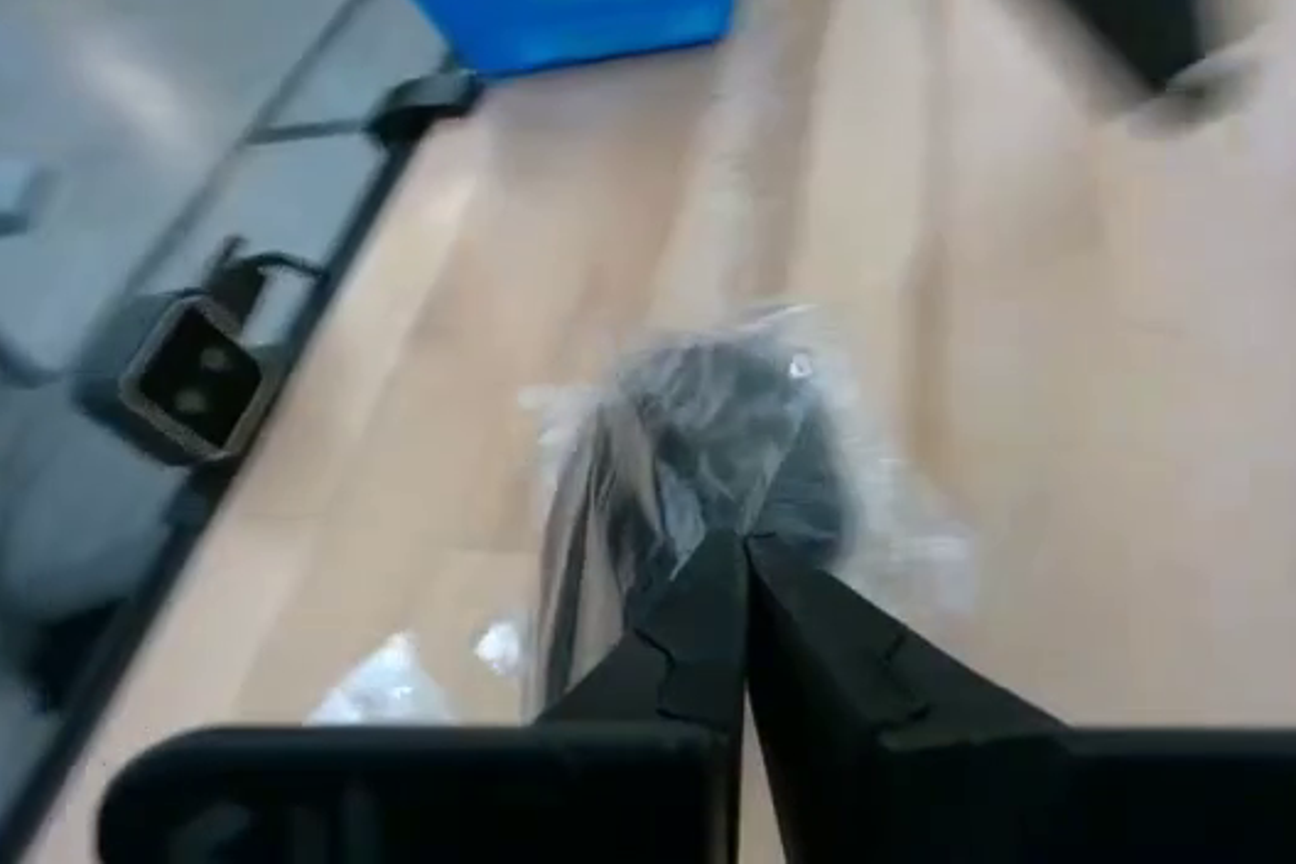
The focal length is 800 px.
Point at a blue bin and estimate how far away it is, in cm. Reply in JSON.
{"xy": [521, 25], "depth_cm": 35.6}
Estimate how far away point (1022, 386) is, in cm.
21.6
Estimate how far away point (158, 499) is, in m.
0.28
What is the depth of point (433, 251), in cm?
32.1
